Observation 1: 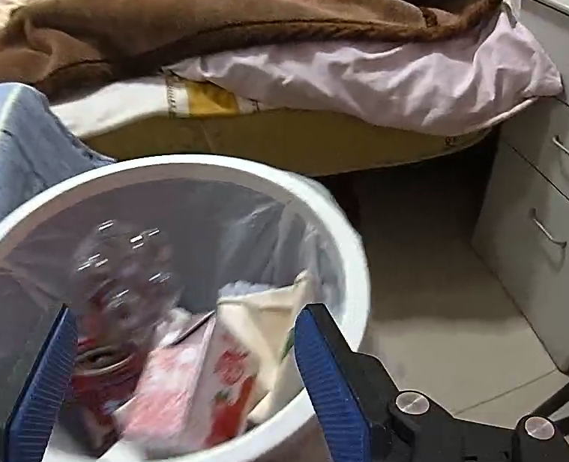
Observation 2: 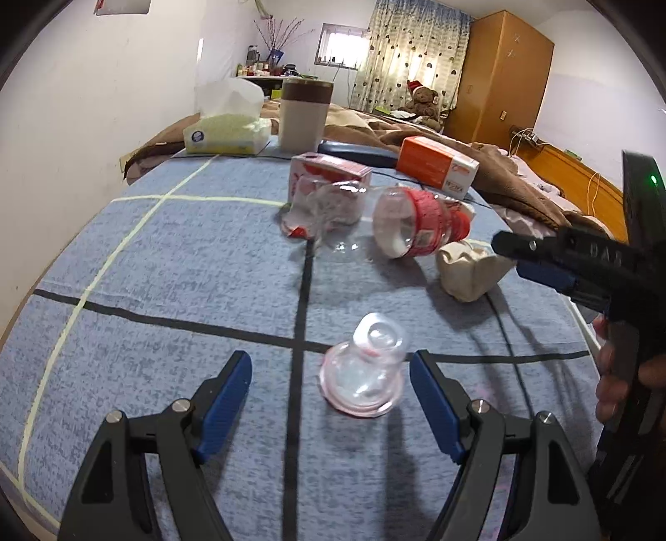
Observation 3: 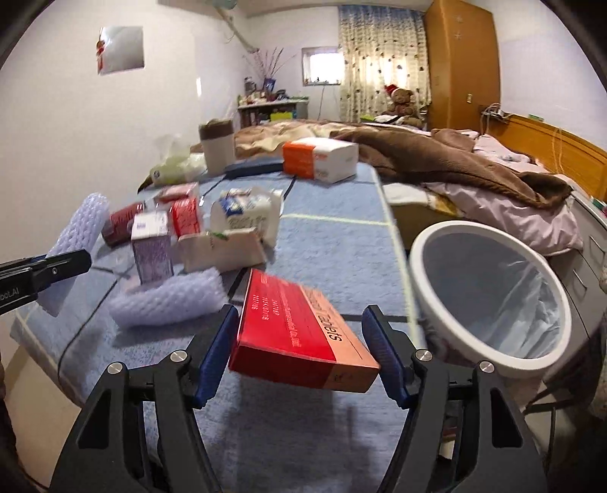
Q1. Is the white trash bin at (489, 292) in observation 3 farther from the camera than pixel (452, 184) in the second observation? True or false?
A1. false

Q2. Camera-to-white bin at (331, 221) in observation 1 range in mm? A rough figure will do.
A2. 271

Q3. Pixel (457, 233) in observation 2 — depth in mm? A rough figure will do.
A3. 213

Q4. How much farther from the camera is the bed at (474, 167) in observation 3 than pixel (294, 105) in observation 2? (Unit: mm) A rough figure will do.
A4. 215

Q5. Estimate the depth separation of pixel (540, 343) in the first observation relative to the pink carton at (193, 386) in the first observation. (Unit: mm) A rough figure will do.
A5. 581

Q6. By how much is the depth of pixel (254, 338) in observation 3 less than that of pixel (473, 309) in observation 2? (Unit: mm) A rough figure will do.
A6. 106

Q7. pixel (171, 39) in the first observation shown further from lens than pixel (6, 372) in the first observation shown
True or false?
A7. true

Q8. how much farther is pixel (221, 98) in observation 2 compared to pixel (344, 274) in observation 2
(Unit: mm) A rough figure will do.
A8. 123

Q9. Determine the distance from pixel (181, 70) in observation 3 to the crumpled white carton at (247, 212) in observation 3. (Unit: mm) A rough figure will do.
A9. 2011

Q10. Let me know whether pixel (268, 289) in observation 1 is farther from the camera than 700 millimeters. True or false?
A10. false

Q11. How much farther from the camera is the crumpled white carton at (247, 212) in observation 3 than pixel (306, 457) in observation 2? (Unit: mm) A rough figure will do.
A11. 127

